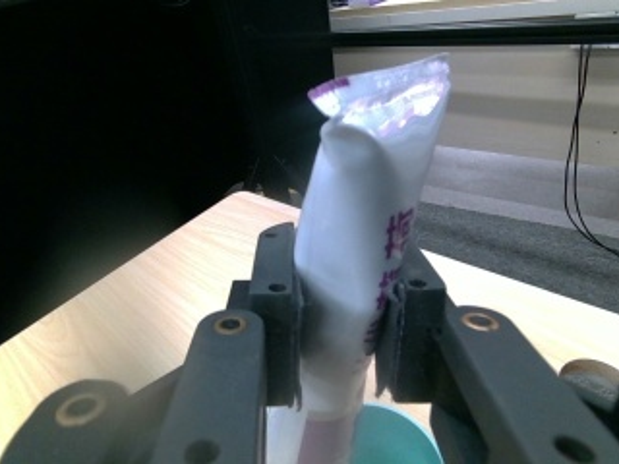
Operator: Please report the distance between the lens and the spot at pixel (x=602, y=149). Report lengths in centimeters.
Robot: 128.8 cm
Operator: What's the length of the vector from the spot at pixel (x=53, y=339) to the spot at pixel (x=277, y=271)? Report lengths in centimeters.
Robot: 54.3 cm
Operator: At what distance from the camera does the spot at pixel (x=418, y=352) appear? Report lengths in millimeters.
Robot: 80 mm
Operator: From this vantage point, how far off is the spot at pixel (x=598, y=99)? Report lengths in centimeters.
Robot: 121.5 cm
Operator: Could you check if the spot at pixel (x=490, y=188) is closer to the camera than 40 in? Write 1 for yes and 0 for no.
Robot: 0
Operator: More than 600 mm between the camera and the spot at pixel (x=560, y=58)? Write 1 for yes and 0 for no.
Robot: 1
